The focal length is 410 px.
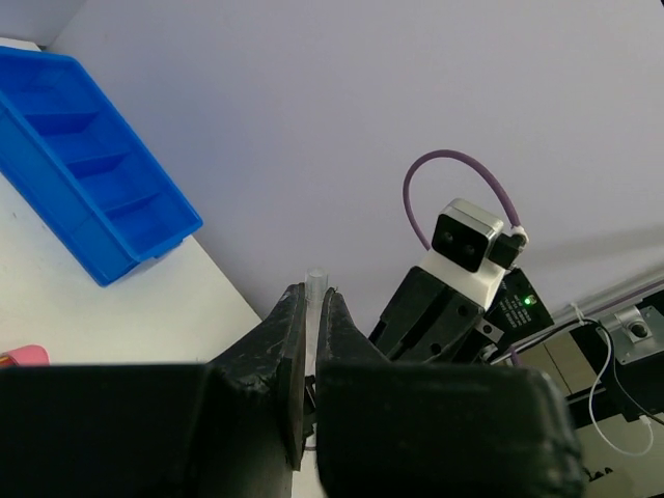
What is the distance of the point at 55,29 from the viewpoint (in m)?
0.752

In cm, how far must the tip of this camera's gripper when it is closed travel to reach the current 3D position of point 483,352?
20.9

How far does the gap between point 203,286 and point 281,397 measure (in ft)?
2.434

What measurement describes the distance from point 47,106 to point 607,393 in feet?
3.603

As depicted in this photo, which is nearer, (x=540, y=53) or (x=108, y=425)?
(x=108, y=425)

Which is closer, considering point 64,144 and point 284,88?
point 64,144

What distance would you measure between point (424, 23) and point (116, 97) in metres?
0.596

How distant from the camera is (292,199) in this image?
0.817 metres

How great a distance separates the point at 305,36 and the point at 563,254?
0.621 metres

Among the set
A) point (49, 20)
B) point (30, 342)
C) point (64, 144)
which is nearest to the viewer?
point (30, 342)

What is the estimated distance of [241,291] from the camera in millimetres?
905

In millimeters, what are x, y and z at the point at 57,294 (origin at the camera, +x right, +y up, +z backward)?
(-354, -54, -520)

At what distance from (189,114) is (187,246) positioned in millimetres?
256

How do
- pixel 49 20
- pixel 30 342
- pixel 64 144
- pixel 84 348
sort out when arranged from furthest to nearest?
pixel 49 20, pixel 64 144, pixel 84 348, pixel 30 342

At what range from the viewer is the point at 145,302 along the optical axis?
635 mm

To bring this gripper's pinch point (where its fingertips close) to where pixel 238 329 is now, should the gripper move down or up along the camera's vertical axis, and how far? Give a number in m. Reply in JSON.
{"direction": "down", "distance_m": 0.132}

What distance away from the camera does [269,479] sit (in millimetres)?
73

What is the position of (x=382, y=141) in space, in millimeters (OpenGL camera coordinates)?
(93, 205, -751)

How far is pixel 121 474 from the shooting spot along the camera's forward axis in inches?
1.15

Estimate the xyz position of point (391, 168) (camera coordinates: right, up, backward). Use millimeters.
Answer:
(112, 158, -765)

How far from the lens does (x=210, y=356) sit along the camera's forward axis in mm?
689

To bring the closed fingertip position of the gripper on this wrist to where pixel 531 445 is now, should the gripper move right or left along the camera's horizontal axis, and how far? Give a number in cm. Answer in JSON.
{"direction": "right", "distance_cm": 2.1}

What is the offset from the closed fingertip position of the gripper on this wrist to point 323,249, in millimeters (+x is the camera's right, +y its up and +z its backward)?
(-12, 23, -696)

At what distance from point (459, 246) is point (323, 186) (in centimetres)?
53.2

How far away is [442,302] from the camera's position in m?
0.290

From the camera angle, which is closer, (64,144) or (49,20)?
(64,144)

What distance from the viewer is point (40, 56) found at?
60.9 centimetres
